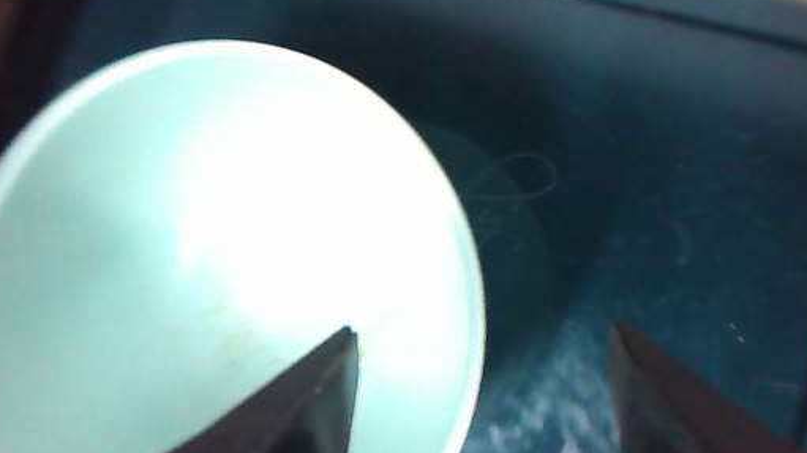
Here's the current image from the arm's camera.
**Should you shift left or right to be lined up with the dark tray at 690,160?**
Right

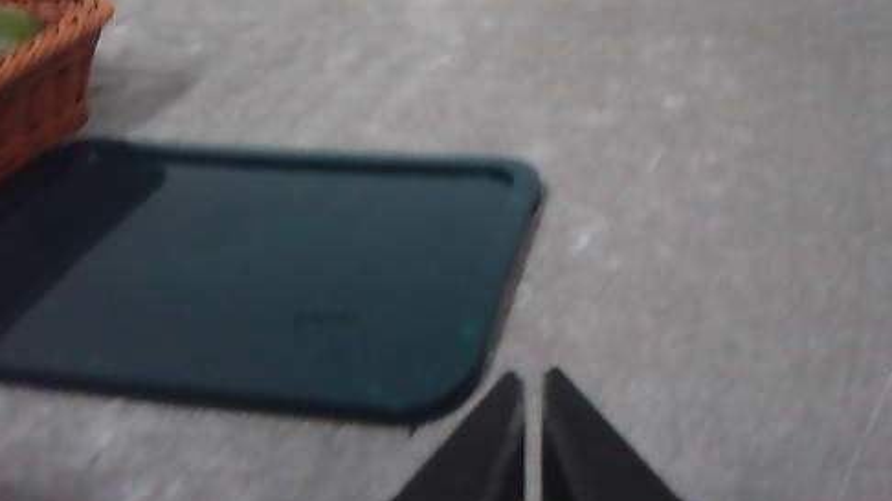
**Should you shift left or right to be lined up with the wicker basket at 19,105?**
Left

